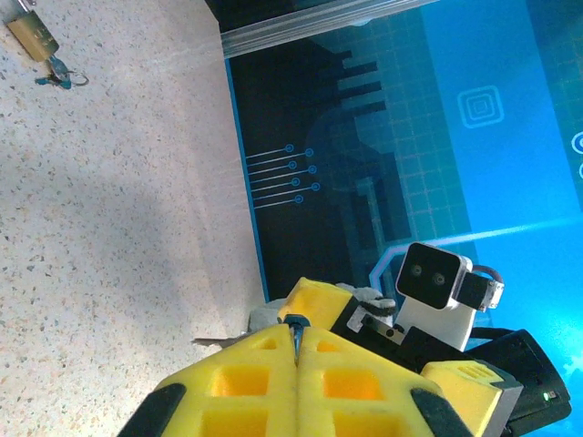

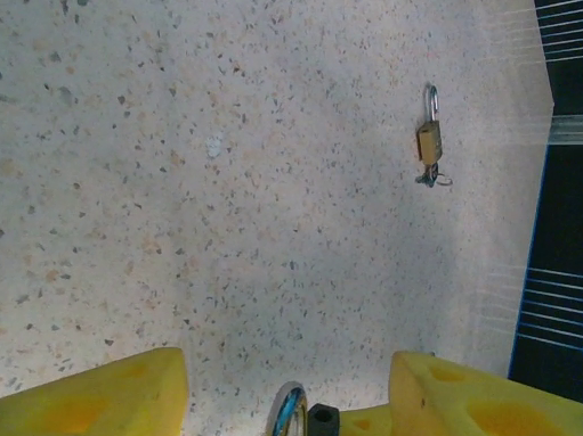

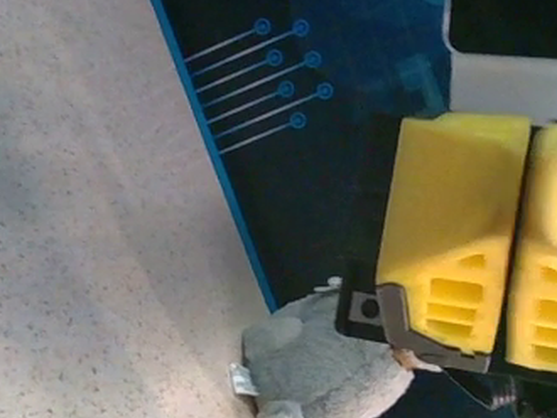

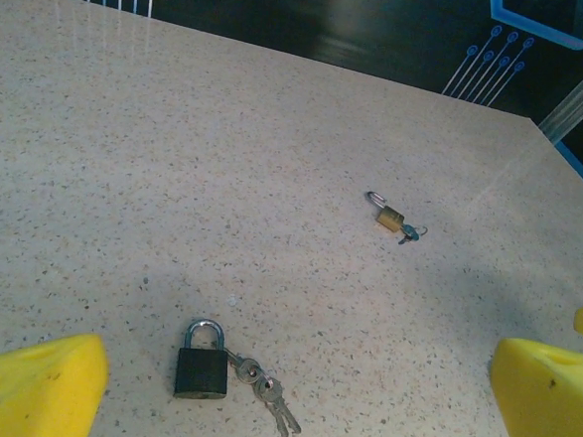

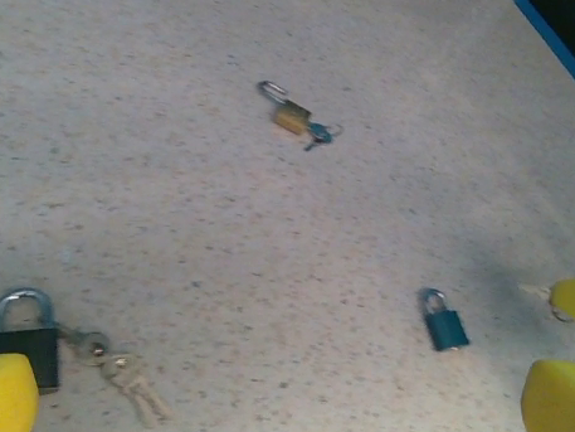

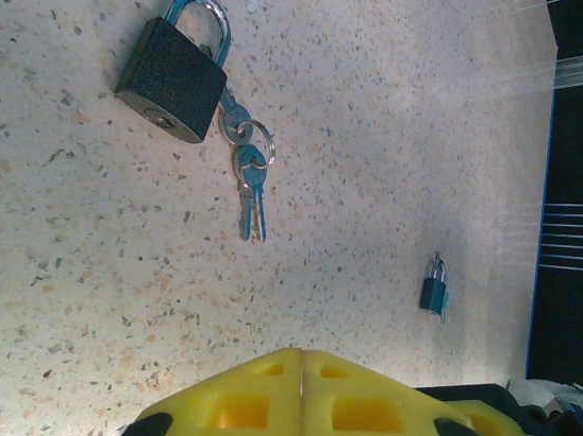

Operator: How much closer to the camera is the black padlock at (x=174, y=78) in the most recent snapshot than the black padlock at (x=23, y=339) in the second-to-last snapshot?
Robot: 8.7 cm
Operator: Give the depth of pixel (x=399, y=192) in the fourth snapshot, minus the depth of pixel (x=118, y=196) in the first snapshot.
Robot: 16.4 cm
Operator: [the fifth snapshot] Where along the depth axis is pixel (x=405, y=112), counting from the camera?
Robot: 45.8 cm
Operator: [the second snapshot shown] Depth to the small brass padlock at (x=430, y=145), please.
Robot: 31.3 cm
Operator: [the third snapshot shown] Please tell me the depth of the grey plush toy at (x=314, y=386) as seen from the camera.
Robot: 50.8 cm
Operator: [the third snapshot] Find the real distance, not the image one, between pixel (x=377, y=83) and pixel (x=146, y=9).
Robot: 24.5 cm
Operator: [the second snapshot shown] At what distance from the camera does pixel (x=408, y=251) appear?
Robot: 32.0 cm
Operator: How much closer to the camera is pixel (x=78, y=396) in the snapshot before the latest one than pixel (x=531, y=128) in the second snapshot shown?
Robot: 39.1 cm
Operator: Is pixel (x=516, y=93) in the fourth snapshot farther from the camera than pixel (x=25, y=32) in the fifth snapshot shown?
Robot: yes
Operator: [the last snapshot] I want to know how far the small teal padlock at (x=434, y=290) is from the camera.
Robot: 31.2 cm
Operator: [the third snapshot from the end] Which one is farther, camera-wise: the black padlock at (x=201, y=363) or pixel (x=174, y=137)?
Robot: pixel (x=174, y=137)
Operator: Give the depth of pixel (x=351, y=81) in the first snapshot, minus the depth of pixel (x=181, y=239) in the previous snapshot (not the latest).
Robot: 44.0 cm
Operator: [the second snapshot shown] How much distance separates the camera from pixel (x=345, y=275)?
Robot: 25.2 cm
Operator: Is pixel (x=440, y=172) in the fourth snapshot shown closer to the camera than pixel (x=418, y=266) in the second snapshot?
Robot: no
